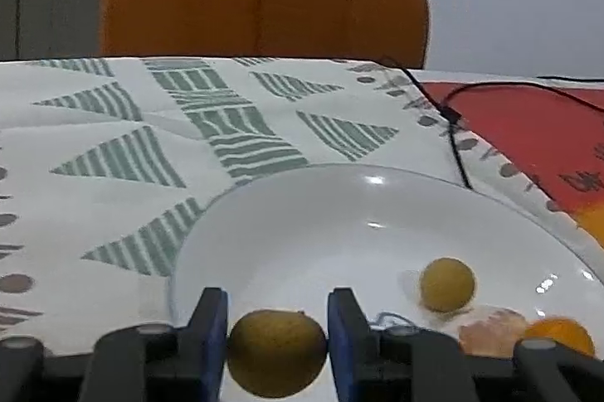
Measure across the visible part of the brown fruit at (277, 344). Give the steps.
Physical span ≈ 2.0 cm
Opposite edges: (277, 309), (277, 399)
Span in the image = 399 - 309 = 90 px
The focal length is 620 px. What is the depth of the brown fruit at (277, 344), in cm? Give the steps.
Depth = focal length · physical span / span in the image = 620 · 2.0 / 90 = 13.8 cm
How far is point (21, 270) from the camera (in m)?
0.27
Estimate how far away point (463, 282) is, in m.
0.28
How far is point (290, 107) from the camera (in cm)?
46.4
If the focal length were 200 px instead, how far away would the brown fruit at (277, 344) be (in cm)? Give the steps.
Depth = focal length · physical span / span in the image = 200 · 2.0 / 90 = 4.4 cm
